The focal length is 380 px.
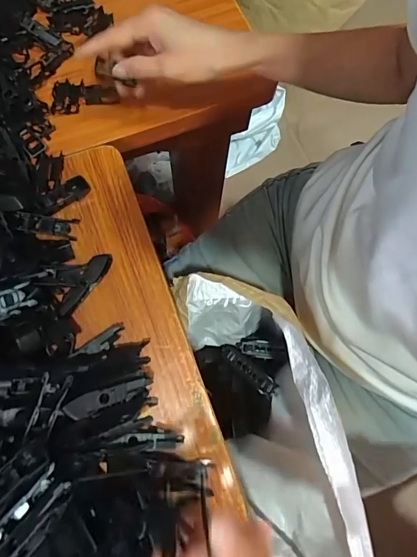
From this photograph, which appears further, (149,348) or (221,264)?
(221,264)

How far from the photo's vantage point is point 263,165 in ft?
3.32

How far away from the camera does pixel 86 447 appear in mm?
306

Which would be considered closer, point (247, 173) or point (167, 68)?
point (167, 68)

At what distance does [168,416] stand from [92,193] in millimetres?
212

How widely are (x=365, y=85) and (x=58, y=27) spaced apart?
1.174 ft

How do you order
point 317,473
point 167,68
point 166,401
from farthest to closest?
point 317,473 → point 166,401 → point 167,68

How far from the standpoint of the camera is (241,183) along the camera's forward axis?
3.339 ft

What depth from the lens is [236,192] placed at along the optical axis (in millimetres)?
1013

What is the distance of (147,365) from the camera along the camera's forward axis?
34.5 cm

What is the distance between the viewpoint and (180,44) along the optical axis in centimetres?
27.7

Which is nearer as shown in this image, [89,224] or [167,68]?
[167,68]

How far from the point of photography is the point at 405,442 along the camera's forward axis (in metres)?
0.44

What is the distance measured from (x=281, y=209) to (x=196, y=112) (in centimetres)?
15.9

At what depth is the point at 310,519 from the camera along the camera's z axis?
429 millimetres

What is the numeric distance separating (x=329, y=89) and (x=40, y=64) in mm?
316

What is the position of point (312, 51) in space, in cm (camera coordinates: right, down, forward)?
(9.5, -20.7, 31.6)

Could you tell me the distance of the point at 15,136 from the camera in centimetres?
36.9

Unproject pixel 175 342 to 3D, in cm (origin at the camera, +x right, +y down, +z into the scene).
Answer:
(-2.9, 5.1, 35.1)

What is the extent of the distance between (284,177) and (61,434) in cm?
36.6

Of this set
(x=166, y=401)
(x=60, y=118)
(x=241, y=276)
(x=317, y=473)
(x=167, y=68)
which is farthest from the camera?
(x=241, y=276)

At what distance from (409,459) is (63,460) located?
0.35 m

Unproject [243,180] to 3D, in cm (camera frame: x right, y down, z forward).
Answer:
(9.7, -27.4, 101.9)
